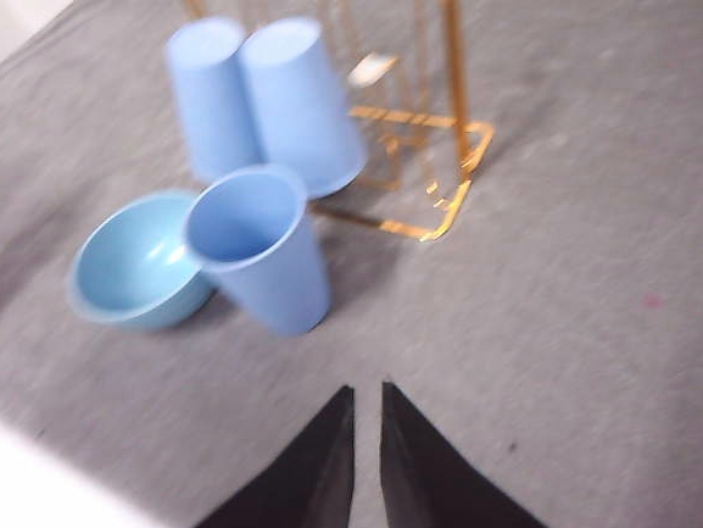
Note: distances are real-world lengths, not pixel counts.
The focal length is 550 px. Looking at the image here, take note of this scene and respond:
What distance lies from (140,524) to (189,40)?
341 mm

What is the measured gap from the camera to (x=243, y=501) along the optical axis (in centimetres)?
7.7

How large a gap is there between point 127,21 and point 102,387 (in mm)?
603

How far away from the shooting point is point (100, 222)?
1.830ft

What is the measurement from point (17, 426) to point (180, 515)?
0.568ft

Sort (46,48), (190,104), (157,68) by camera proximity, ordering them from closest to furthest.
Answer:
(190,104), (157,68), (46,48)

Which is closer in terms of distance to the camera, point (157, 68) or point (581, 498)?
point (581, 498)

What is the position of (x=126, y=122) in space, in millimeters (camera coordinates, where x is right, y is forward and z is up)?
(-263, 655, 165)

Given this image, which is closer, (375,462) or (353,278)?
(375,462)

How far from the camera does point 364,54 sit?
606 millimetres

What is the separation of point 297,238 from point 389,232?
129mm

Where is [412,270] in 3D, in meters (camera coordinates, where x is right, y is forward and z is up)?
(0.047, 0.421, -0.005)

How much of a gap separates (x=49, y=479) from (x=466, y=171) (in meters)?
0.389

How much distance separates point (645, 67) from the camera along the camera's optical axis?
478 mm

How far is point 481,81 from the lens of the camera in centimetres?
52.7

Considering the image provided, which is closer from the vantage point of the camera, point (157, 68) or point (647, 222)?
point (647, 222)

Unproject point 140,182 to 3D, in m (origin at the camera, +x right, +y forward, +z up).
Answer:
(-0.218, 0.579, 0.085)

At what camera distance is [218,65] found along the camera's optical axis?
0.399 metres

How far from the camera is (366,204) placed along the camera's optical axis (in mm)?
474

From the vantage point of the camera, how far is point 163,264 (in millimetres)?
479

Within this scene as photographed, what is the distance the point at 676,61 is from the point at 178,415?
50.2 cm

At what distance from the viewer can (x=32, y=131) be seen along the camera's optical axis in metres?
0.701

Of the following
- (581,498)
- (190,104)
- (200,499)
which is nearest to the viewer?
(581,498)
